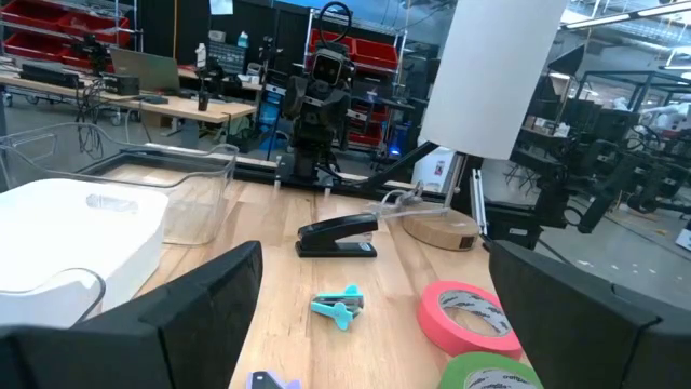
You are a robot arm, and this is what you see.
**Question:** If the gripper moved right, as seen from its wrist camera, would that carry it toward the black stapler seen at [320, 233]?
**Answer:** no

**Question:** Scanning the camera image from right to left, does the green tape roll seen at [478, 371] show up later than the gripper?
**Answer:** no

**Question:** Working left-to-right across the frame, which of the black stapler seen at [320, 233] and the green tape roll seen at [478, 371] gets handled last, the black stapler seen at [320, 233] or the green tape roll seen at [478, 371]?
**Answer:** the green tape roll

